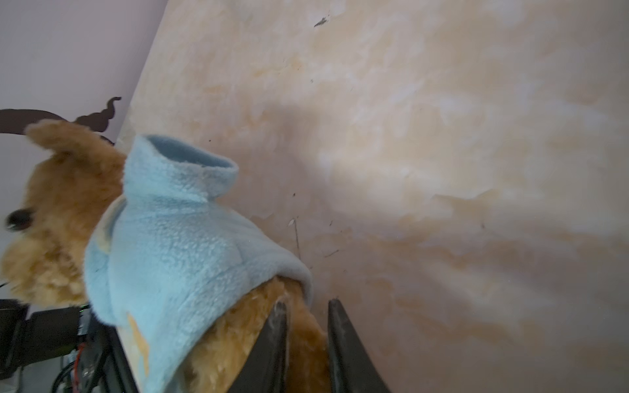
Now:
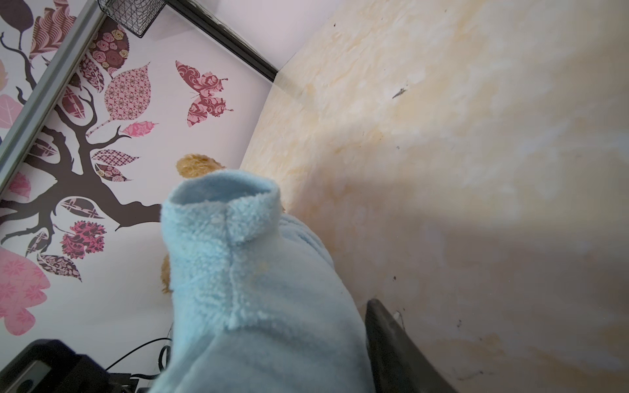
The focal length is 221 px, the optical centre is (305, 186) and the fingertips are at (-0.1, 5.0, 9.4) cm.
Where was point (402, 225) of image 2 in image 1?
[305, 153]
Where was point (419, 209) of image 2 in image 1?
[319, 140]
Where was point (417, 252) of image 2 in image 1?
[313, 174]
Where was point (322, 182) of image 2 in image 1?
[240, 106]
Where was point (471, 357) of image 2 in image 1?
[334, 242]
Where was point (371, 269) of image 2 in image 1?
[277, 188]
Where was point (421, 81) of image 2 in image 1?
[341, 14]
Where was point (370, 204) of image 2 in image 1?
[282, 132]
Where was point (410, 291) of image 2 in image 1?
[303, 203]
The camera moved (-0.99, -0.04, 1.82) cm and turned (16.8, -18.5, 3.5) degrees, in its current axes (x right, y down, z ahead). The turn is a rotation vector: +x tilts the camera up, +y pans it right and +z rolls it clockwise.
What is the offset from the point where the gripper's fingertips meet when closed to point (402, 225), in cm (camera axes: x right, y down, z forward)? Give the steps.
Match in image 1: (305, 153)
Lens distortion: small
Corrected for the turn = (305, 153) rotated by (-16.8, 18.5, -3.5) degrees = (379, 217)
Disparity in x = 379 - 402 = -23 px
Pixels from centre = 379 - 305 = 74 px
Depth = (focal length * move right - pixels from centre * move ahead) / disparity = (221 * (-0.99) - 74 * 1.82) / (-23) = (-218.79 - 134.68) / (-23) = -353.47 / (-23) = 15.4 cm
Right of the camera = (x - centre x) * depth / focal length = (402 - 305) * 15.4 / 221 = 6.8 cm
Down from the camera = (y - centre y) * depth / focal length = (225 - 186) * 15.4 / 221 = 2.7 cm
Offset = (right, down, depth) - fingertips = (6.8, 2.7, 15.4) - (-0.1, 5.0, 9.4) = (6.9, -2.3, 6.0) cm
If I closed now, would that point be between the fingertips? no
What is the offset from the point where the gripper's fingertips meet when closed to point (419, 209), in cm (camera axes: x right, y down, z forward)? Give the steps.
Match in image 1: (319, 140)
Lens distortion: small
Corrected for the turn = (319, 140) rotated by (-16.8, 18.5, -3.5) degrees = (393, 202)
Disparity in x = 393 - 419 = -26 px
Pixels from centre = 393 - 305 = 88 px
Depth = (focal length * move right - pixels from centre * move ahead) / disparity = (221 * (-0.99) - 88 * 1.82) / (-26) = (-218.79 - 160.16) / (-26) = -378.95 / (-26) = 14.6 cm
Right of the camera = (x - centre x) * depth / focal length = (419 - 305) * 14.6 / 221 = 7.5 cm
Down from the camera = (y - centre y) * depth / focal length = (209 - 186) * 14.6 / 221 = 1.5 cm
Offset = (right, down, depth) - fingertips = (7.5, 1.5, 14.6) - (-0.1, 5.0, 9.4) = (7.6, -3.5, 5.2) cm
If I closed now, would that point be between the fingertips? no
